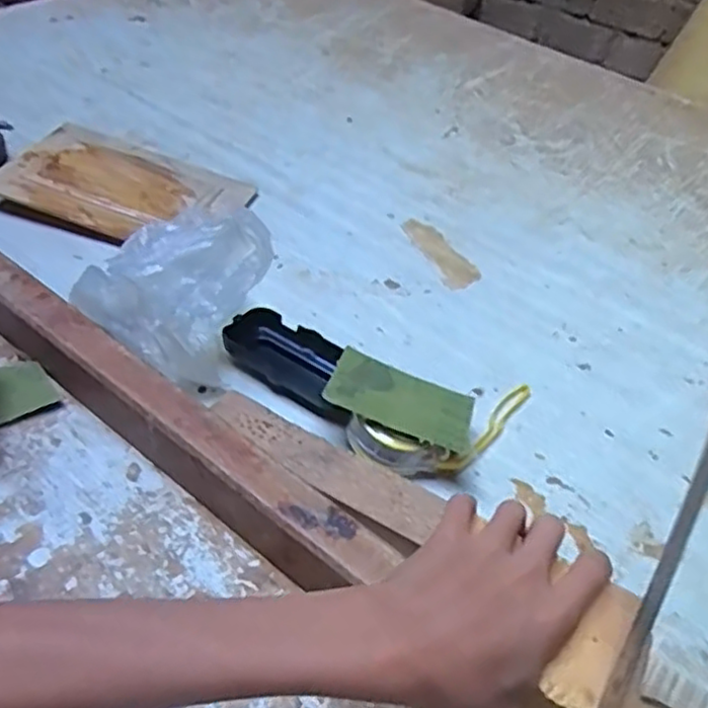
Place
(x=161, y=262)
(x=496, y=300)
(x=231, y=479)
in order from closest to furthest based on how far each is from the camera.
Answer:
(x=231, y=479) < (x=161, y=262) < (x=496, y=300)

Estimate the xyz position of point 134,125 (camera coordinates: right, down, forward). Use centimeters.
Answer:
(-25.2, -25.9, 81.3)

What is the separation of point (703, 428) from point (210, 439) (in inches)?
15.59

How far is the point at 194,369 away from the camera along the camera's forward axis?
1.687 ft

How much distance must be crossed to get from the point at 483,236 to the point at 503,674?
0.522 metres

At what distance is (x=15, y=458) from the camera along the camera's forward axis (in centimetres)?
45.4

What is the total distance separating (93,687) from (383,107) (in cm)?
83.2

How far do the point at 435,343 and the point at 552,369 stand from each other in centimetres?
10.0

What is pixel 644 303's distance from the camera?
27.57 inches

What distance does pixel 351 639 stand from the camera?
0.267 m

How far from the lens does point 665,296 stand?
0.711 metres

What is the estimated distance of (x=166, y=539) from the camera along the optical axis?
42.4 centimetres

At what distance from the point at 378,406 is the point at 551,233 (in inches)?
14.64

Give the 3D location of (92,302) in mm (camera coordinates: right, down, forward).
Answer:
(-189, -36, 501)

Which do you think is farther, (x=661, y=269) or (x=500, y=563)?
(x=661, y=269)

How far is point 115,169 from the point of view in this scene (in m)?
0.695

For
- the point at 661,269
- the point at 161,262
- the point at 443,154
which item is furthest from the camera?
the point at 443,154

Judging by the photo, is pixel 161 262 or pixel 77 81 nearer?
pixel 161 262

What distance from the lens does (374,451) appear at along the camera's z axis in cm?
47.8

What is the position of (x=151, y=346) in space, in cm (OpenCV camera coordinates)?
(-14.3, -0.4, 49.0)

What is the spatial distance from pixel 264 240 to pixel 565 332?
292 millimetres

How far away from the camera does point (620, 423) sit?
0.566 meters

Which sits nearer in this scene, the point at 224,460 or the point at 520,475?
the point at 224,460
